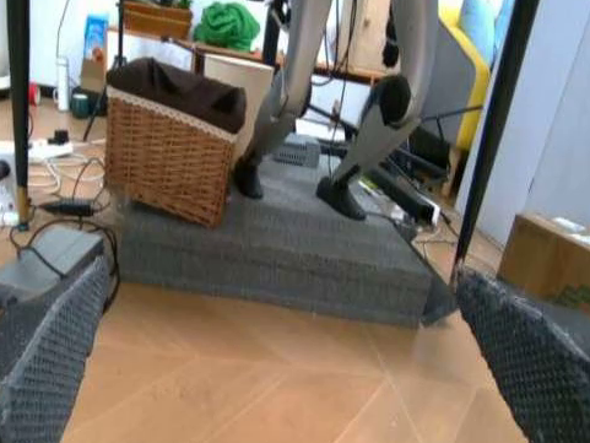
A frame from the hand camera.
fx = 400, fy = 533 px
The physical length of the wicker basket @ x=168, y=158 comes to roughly 11.4 in.
